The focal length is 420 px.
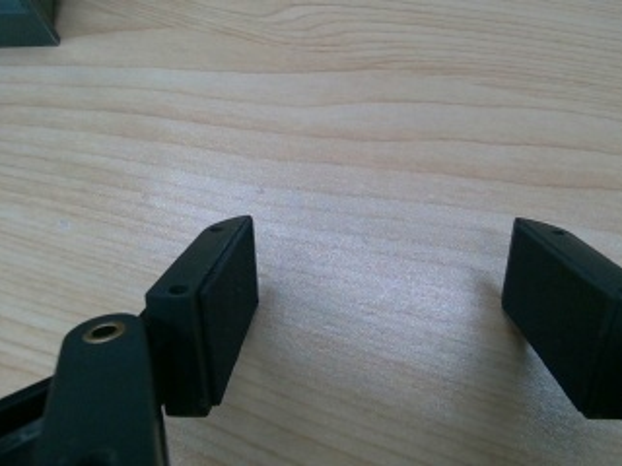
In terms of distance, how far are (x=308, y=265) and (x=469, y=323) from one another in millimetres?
42

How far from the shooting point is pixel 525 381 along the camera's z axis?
0.301 feet

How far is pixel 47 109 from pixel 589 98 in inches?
6.89

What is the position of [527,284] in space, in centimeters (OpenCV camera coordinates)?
(4.3, 1.0, 8.0)

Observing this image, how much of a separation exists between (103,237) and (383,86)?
0.096m

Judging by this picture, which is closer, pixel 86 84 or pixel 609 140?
pixel 609 140

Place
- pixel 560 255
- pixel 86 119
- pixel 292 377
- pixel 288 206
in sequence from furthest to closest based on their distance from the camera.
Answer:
pixel 86 119, pixel 288 206, pixel 292 377, pixel 560 255

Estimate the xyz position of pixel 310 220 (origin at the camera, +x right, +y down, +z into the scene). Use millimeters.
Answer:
(0, -3, 116)

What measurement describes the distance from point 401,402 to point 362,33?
0.124 metres

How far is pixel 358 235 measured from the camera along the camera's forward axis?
0.368 feet

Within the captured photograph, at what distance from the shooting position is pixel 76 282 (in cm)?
11.2

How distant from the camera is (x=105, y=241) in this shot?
0.383ft

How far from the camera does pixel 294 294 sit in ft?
0.348

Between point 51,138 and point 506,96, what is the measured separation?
143mm

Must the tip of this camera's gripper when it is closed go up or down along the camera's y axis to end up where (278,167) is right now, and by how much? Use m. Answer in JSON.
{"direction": "up", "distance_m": 0.025}

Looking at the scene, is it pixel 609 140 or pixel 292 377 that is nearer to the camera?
pixel 292 377

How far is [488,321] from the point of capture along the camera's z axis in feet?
0.325

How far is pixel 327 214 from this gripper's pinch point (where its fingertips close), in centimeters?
1.9

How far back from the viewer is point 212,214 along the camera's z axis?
4.67 inches

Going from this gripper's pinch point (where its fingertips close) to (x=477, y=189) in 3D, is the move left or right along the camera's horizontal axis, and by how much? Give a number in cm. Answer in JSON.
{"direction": "right", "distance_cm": 2.9}

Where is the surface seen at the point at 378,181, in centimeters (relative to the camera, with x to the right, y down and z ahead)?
(1.9, -1.5, 12.0)

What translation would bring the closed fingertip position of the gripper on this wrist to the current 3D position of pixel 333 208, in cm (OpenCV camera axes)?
(-1.2, -1.3, 0.6)

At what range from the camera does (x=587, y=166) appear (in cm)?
11.8

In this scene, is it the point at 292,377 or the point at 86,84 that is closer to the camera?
the point at 292,377

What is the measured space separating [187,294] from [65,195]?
0.082 m

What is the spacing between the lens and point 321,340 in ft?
0.327

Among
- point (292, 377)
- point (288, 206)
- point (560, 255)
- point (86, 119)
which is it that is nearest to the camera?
point (560, 255)
